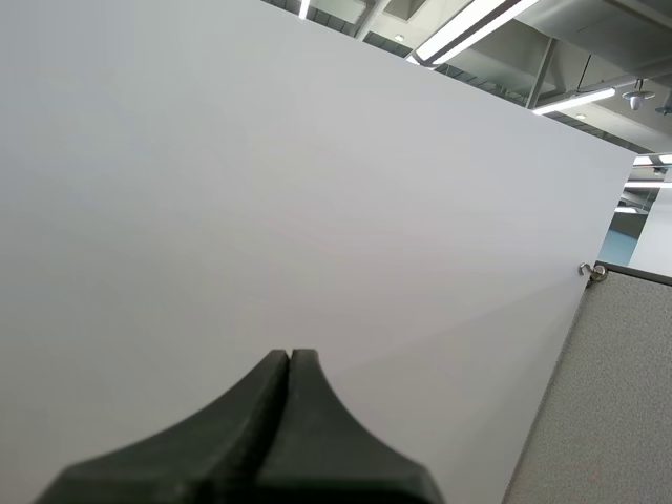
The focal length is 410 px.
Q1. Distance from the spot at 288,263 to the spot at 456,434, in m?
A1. 0.318 m or so.

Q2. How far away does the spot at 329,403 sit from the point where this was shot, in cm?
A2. Maybe 8.2 cm.

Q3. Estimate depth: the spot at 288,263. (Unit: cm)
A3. Looks like 44.6 cm.

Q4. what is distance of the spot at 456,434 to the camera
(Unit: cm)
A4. 52.8 cm or so.

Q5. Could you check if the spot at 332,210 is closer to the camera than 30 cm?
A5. No.

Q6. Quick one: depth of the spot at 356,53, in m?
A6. Its depth is about 0.424 m.

